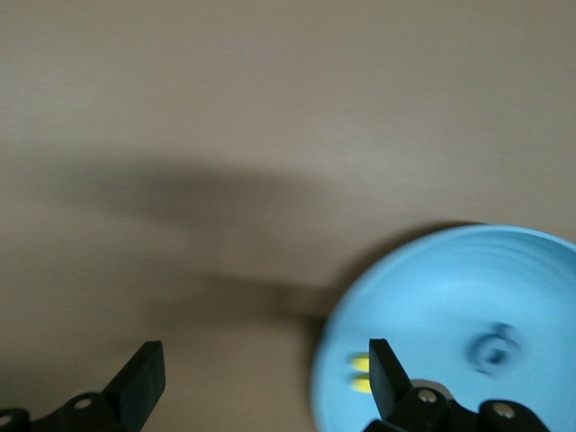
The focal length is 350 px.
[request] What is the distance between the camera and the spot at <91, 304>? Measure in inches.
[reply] 8.9 in.
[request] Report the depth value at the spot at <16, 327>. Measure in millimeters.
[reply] 229 mm.
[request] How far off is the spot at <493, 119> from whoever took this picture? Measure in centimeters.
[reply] 21.4 cm.
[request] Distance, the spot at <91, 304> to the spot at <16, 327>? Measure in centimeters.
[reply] 5.3 cm.
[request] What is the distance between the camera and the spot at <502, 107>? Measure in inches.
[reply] 8.4 in.
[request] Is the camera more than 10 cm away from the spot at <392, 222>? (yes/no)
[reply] Yes.
